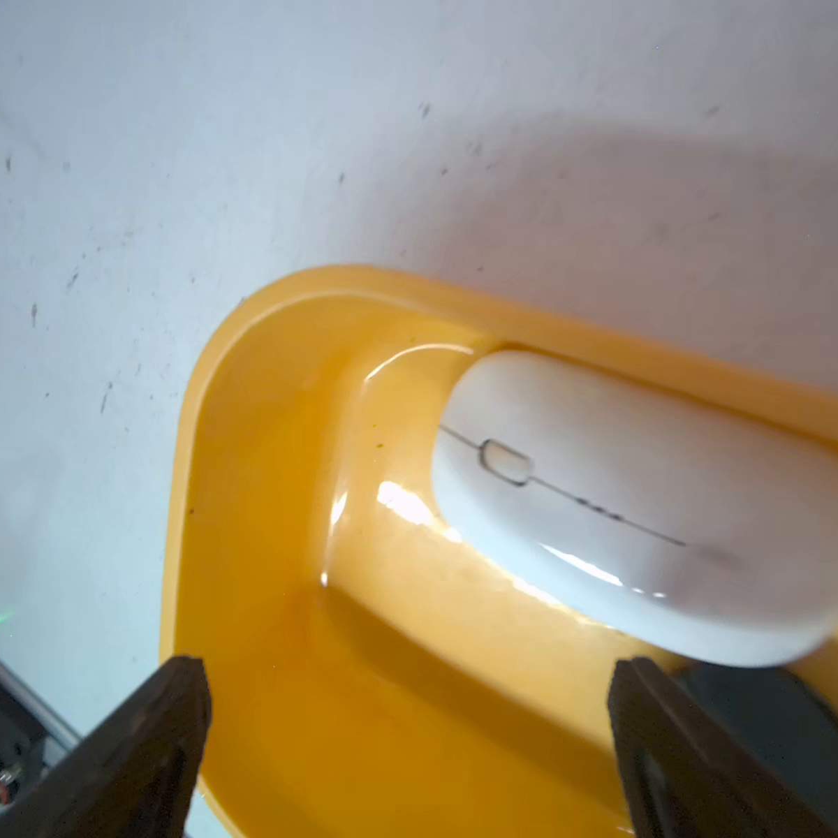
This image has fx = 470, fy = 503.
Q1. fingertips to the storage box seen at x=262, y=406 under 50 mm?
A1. No

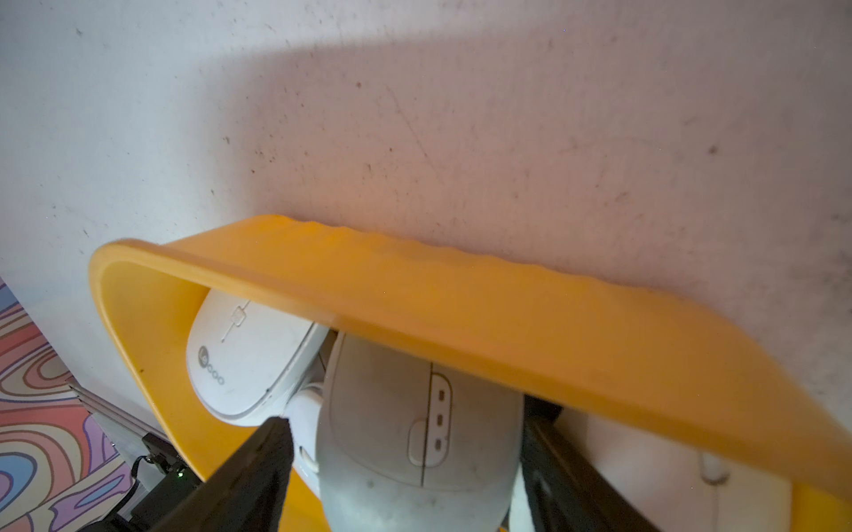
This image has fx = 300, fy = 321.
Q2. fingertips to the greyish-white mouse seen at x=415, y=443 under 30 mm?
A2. Yes

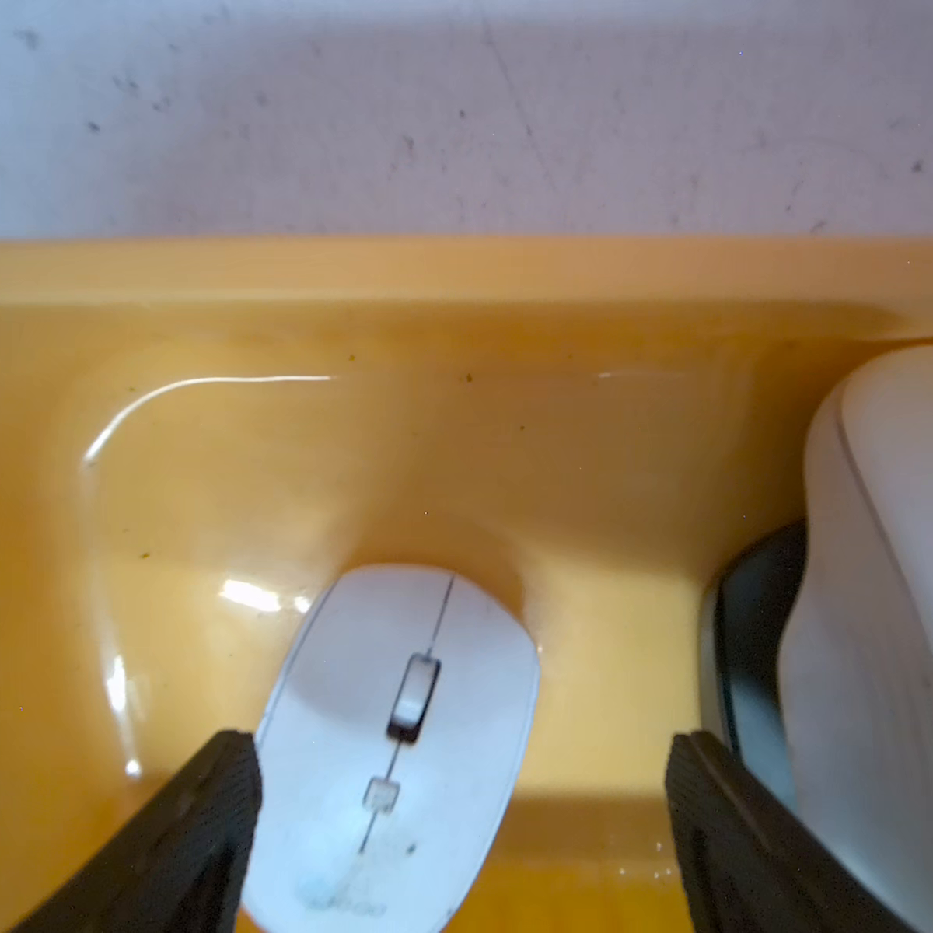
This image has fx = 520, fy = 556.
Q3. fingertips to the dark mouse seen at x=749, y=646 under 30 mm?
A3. No

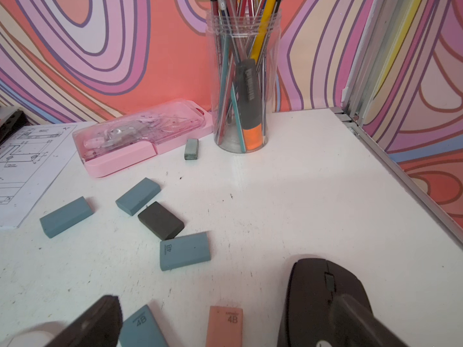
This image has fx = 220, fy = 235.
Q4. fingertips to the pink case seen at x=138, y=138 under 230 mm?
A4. No

